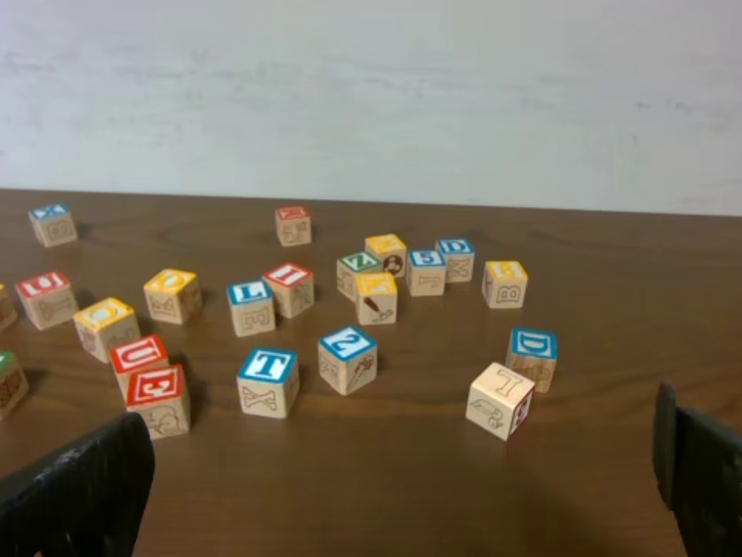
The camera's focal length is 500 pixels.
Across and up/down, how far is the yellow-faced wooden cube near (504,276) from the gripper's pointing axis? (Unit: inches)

right: 3.4 inches and down: 4.1 inches

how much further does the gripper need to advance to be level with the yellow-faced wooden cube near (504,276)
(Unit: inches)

12.5 inches

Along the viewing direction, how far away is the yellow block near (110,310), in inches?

14.0 inches

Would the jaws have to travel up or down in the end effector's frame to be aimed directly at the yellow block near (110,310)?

down

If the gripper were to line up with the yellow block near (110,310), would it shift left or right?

left

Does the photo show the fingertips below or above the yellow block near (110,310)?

below

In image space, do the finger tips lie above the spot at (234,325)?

no

